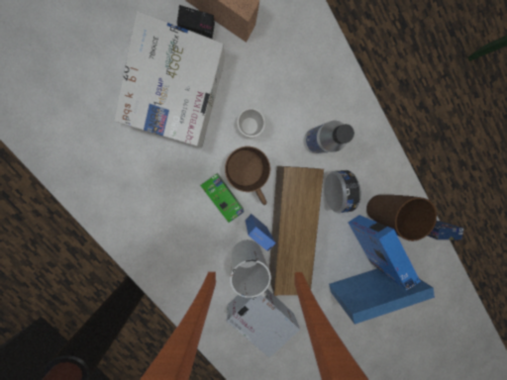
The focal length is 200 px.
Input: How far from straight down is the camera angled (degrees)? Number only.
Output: 10
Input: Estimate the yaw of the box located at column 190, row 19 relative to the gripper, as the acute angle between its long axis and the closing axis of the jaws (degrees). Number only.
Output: 11
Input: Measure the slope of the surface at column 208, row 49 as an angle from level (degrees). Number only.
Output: 0
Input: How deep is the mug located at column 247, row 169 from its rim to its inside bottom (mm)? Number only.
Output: 68
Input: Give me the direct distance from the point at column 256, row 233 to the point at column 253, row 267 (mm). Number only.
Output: 137
